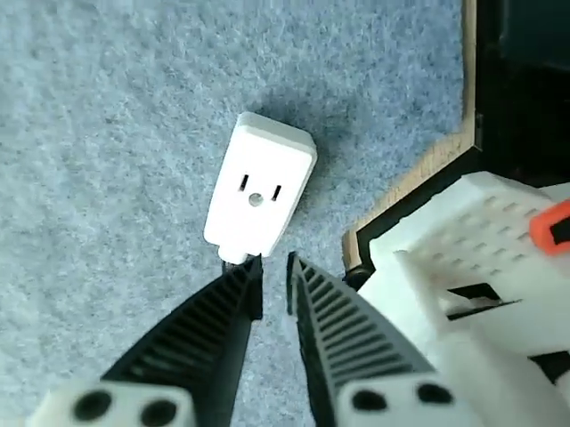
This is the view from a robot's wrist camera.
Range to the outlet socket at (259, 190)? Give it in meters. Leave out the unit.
0.139

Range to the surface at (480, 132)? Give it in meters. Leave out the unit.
0.155

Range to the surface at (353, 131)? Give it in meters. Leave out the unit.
0.153

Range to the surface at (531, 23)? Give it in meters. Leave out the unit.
0.131

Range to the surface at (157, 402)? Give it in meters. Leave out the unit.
0.073

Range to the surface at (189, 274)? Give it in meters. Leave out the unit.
0.179

